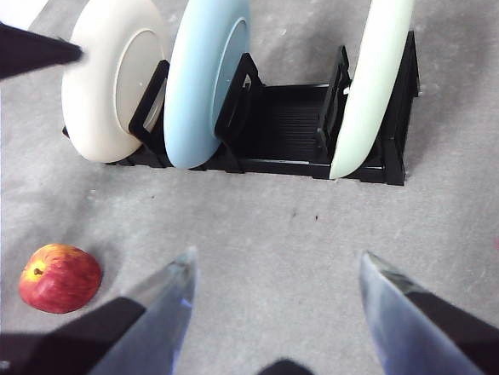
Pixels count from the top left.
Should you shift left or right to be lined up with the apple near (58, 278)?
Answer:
left
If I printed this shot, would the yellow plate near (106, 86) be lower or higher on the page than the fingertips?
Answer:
The yellow plate near (106, 86) is higher in the shot.
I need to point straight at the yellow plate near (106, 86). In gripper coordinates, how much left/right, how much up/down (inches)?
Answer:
Go 6.7 inches to the left and 1.1 inches up.
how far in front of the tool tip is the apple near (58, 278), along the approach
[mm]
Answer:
Estimated 220 millimetres.
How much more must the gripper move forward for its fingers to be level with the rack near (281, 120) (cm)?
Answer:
That'd be 33.7 centimetres.
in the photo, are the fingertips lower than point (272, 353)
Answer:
No.
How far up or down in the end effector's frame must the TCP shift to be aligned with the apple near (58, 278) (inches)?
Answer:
For the arm to point straight at the apple near (58, 278), its up/down shift in the gripper frame is 6.2 inches down.
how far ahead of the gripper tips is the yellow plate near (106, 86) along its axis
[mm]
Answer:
Roughly 280 millimetres ahead of the tips.
